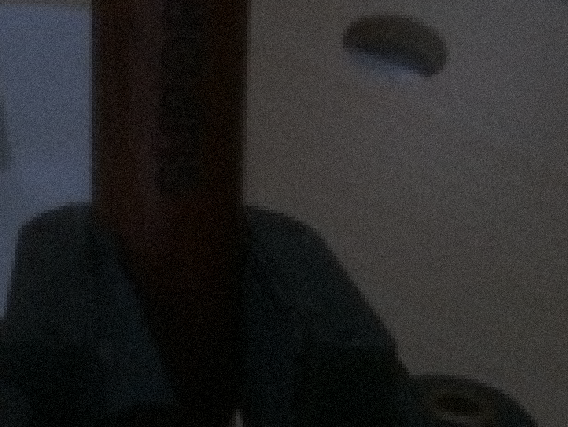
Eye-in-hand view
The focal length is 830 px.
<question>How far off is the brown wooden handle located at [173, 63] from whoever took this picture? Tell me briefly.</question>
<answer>Depth: 92 millimeters.</answer>
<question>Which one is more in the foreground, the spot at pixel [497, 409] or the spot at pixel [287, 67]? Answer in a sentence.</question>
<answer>It looks like the spot at pixel [497, 409] is nearer.</answer>
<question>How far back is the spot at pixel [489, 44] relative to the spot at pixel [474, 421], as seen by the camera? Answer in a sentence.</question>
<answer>Depth difference is 361 millimeters.</answer>
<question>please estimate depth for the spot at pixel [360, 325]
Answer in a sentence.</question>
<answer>The spot at pixel [360, 325] sits about 83 millimeters away.</answer>
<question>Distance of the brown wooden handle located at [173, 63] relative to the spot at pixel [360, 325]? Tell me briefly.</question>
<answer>Roughly 35 millimeters in a straight line.</answer>
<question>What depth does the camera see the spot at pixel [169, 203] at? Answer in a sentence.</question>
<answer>It's roughly 94 millimeters from the lens.</answer>
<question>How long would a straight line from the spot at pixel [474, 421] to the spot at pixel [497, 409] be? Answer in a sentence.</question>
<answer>They're about 3 millimeters apart.</answer>
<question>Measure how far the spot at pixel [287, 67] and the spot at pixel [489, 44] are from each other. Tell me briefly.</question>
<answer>101 millimeters or so.</answer>
